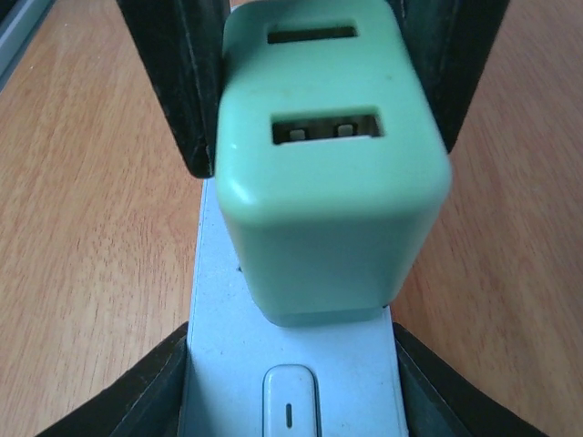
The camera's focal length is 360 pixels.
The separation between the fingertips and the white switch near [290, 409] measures 1 inch.
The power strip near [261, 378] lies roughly 1 inch from the fingertips.
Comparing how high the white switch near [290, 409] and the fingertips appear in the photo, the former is lower.
